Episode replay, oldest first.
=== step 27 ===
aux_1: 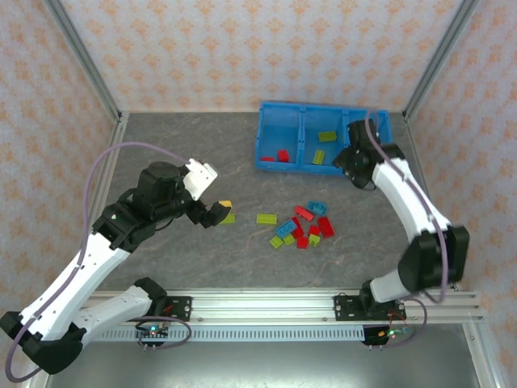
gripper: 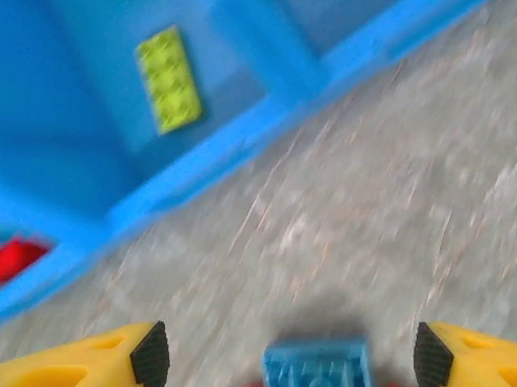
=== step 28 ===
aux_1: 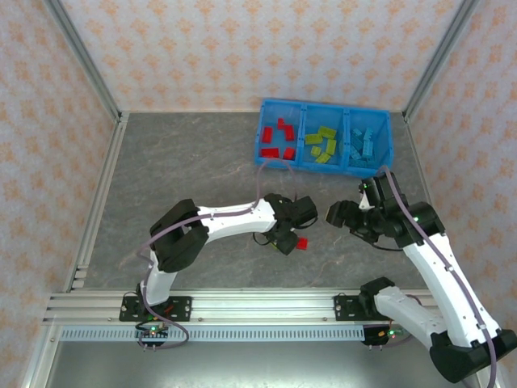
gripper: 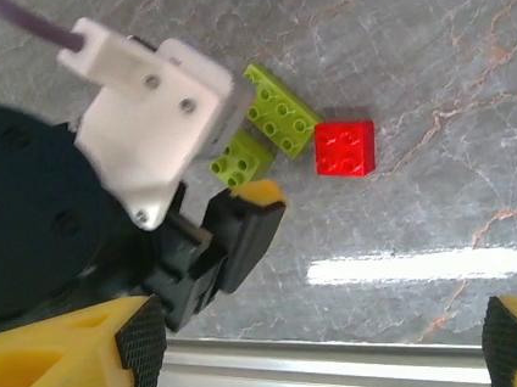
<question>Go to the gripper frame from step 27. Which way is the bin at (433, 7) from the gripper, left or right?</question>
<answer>Easy: right.</answer>
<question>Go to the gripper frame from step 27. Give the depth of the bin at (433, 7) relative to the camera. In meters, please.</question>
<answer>Estimated at 0.186 m.</answer>
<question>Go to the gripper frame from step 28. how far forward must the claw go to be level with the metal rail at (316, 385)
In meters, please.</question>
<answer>The metal rail at (316, 385) is 0.163 m ahead.</answer>
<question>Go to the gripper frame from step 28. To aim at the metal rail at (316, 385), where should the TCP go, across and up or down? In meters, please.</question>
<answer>It needs 0.004 m to the left and 0.240 m down.</answer>
